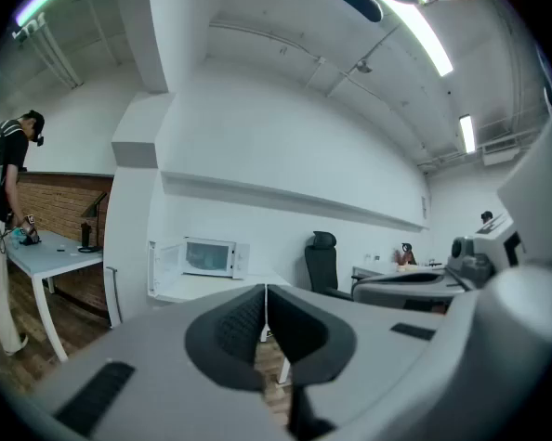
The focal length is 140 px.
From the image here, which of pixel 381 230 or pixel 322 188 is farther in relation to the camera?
pixel 381 230

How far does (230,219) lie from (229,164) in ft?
1.517

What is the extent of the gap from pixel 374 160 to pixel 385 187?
0.428 meters

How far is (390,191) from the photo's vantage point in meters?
1.844

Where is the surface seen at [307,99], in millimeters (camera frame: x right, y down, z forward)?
(400, -1482, 1379)

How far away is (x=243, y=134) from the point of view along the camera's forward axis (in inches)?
42.46

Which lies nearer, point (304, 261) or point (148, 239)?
point (148, 239)

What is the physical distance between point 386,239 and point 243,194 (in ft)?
7.559

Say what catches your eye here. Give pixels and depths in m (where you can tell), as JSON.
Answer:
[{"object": "microwave", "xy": [211, 255], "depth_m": 0.877}, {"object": "person", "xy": [7, 180]}]

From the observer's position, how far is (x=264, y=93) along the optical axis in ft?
3.859

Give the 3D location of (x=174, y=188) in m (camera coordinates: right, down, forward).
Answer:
(-0.867, -0.267, 1.013)

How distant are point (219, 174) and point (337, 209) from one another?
4.410ft

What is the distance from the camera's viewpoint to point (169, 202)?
0.996 meters

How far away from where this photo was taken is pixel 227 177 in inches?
40.27

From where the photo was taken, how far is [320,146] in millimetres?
1366

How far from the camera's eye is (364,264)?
68.47 inches

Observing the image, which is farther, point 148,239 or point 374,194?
point 374,194

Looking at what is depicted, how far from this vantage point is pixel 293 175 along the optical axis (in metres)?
1.225
